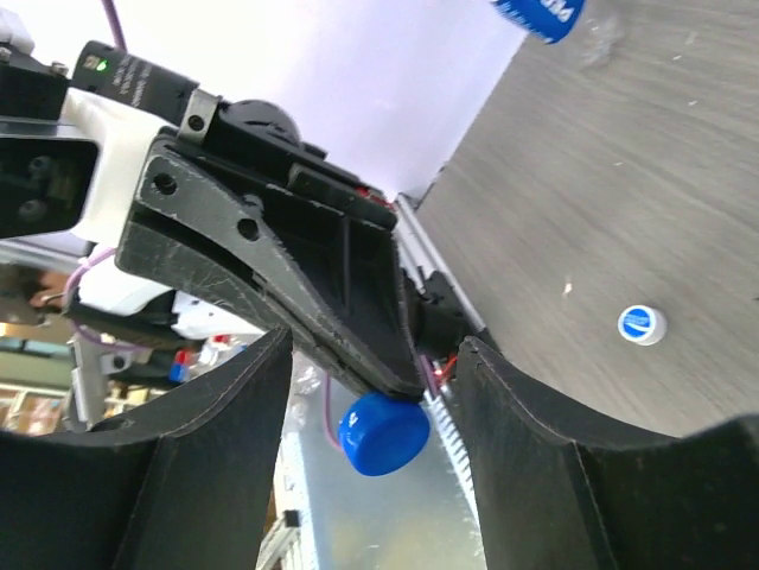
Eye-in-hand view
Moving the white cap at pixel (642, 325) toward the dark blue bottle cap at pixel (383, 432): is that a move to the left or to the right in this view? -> left
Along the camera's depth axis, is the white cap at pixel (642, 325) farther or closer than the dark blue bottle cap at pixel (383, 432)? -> farther
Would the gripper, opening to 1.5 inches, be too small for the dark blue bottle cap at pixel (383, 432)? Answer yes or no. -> no
